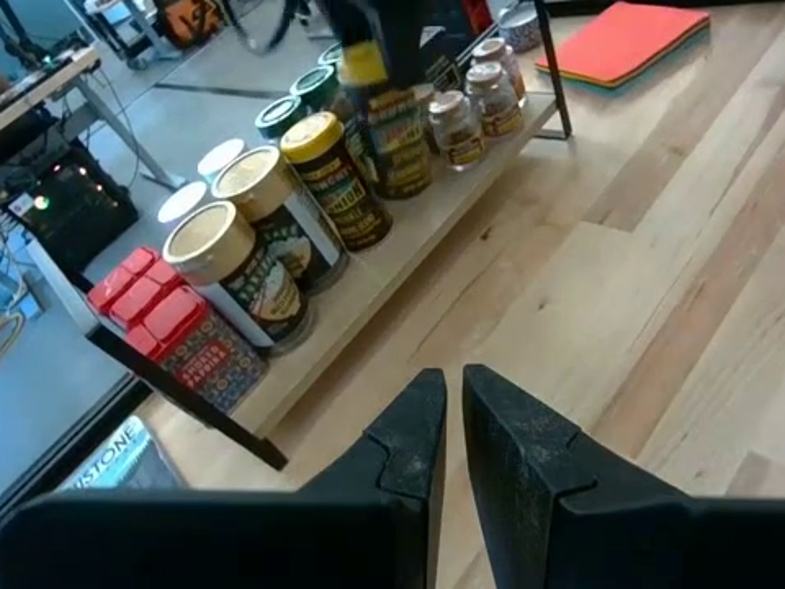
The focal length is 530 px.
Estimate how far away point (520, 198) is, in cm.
48.5
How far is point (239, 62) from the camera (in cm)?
406.8
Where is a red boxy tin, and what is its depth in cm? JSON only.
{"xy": [182, 336], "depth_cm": 35.3}
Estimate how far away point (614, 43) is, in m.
0.557
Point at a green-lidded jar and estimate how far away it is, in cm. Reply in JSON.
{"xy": [283, 113], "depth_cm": 44.4}
